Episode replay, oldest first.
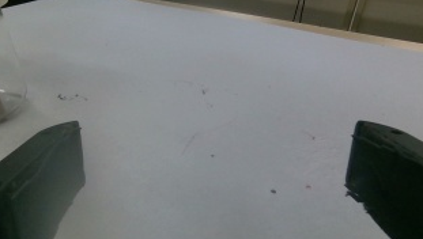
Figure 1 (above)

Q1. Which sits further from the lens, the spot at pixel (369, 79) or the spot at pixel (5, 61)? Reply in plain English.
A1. Of the spot at pixel (5, 61) and the spot at pixel (369, 79), the more distant from the viewpoint is the spot at pixel (369, 79).

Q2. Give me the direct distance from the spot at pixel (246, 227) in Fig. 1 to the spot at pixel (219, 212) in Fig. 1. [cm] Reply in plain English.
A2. The estimated distance from the spot at pixel (219, 212) in Fig. 1 to the spot at pixel (246, 227) in Fig. 1 is 1.7 cm.

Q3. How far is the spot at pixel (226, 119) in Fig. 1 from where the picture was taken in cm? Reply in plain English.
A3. Seen from the camera, the spot at pixel (226, 119) in Fig. 1 lies at a depth of 23.9 cm.

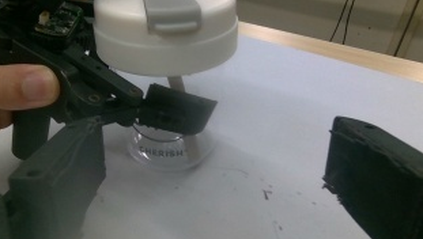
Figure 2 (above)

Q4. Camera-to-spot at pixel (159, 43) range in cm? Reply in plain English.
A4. The estimated depth of the spot at pixel (159, 43) from the camera is 13.8 cm.

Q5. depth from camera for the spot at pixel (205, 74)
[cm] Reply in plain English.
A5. The spot at pixel (205, 74) sits 32.0 cm from the camera.

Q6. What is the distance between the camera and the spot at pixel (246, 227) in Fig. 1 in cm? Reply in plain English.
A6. The scene depth at the spot at pixel (246, 227) in Fig. 1 is 16.0 cm.

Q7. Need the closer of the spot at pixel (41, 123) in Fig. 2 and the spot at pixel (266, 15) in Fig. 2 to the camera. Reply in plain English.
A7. Of the spot at pixel (266, 15) in Fig. 2 and the spot at pixel (41, 123) in Fig. 2, the one nearer the lens is the spot at pixel (41, 123) in Fig. 2.

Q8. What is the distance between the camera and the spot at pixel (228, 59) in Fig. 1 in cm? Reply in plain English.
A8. The camera sees the spot at pixel (228, 59) in Fig. 1 at a depth of 33.5 cm.

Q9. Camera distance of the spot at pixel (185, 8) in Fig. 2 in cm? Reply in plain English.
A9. Measured from the camera, the spot at pixel (185, 8) in Fig. 2 is 13.6 cm away.

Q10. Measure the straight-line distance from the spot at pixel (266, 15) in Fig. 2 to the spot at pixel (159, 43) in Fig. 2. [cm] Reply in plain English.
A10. A straight line from the spot at pixel (266, 15) in Fig. 2 to the spot at pixel (159, 43) in Fig. 2 would be 148.2 cm long.

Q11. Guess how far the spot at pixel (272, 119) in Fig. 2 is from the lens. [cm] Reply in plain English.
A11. The spot at pixel (272, 119) in Fig. 2 has a depth from the camera of 25.7 cm.

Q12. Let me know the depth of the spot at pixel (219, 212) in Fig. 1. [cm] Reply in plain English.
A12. The spot at pixel (219, 212) in Fig. 1 sits 16.7 cm from the camera.

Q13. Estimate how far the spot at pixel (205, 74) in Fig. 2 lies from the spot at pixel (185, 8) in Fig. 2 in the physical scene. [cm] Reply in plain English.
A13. In the real scene, the spot at pixel (185, 8) in Fig. 2 and the spot at pixel (205, 74) in Fig. 2 are separated by 18.4 cm, point to point.

